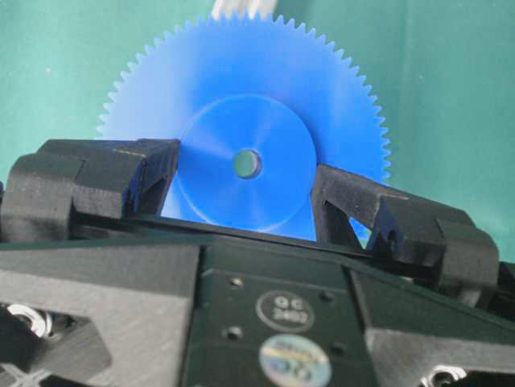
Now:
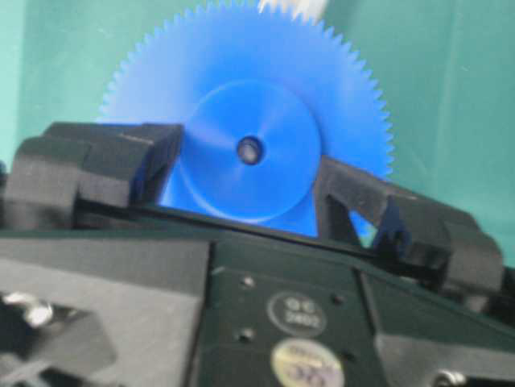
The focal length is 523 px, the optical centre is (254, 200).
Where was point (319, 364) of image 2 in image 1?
moved
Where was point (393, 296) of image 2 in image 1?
on the gripper
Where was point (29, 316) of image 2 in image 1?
moved
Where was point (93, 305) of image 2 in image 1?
moved
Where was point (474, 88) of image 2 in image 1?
[434, 111]
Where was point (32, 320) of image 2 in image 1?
moved
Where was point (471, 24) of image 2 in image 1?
[430, 50]
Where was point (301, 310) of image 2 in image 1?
moved
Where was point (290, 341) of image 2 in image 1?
moved
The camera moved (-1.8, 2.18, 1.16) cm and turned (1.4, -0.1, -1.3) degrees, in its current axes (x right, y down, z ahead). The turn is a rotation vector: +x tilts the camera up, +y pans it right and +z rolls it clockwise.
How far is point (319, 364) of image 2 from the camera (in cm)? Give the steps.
Same point in image 1: it moved, so can't triangulate
Depth by eye: about 7.7 cm
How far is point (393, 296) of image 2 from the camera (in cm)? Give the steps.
Same point in image 1: it moves with the camera, so can't triangulate
Depth by eye: about 9.9 cm
